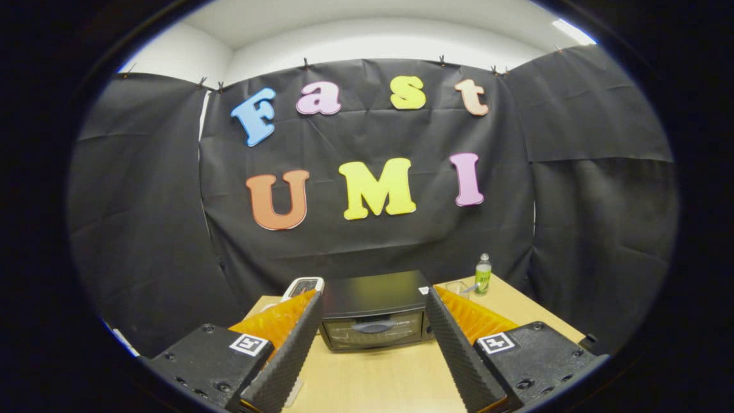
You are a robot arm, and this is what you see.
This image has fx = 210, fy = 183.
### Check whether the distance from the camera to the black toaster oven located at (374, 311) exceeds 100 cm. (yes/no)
no

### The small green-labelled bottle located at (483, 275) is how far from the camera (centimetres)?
65.0 cm from the camera.

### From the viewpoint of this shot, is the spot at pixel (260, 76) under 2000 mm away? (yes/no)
yes

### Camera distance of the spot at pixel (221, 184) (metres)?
Looks like 0.892 m.

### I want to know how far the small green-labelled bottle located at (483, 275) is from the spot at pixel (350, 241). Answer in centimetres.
Roughly 60.5 cm.

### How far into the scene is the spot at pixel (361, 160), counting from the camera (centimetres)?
I'd say 94.0 cm.

